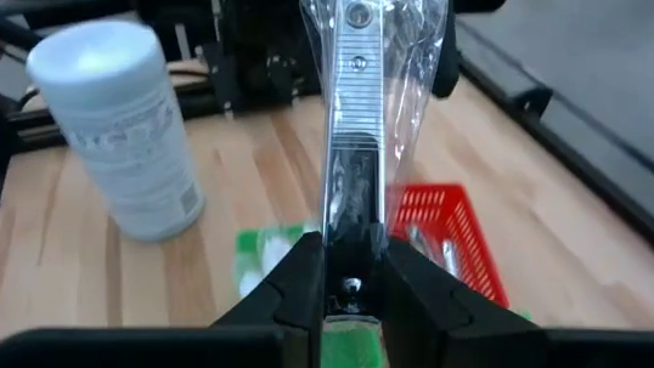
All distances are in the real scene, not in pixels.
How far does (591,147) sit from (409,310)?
232.0 centimetres

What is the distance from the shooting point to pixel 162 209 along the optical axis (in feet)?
1.364

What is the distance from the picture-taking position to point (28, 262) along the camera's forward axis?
1.381 feet

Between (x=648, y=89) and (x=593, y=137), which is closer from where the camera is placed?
(x=593, y=137)

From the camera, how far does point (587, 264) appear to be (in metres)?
0.450

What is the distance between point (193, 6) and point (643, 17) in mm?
3930

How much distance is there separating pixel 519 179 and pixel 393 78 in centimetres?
50.8

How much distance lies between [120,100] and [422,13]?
0.296 meters

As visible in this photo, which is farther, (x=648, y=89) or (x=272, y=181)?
(x=648, y=89)

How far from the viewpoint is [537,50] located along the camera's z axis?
265.9 cm

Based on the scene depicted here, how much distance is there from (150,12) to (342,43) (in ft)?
0.404

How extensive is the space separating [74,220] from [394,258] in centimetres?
49.3

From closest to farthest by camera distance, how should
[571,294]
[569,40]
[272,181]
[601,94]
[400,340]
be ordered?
[400,340] → [571,294] → [272,181] → [601,94] → [569,40]

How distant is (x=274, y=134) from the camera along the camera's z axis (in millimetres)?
585

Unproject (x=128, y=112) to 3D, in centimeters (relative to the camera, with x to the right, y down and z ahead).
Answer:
(-16.9, -6.1, 32.8)

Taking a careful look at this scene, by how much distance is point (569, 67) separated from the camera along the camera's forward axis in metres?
2.520

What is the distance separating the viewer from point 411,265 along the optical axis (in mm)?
85

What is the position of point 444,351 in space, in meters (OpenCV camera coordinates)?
(0.018, 0.025, 0.060)

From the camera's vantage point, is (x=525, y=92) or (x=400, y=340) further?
(x=525, y=92)

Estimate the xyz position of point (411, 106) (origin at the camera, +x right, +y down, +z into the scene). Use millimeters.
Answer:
(20, -19, 96)

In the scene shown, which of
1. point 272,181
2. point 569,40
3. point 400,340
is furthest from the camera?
point 569,40

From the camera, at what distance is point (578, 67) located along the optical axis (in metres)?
2.522

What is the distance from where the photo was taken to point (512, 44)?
2705 millimetres
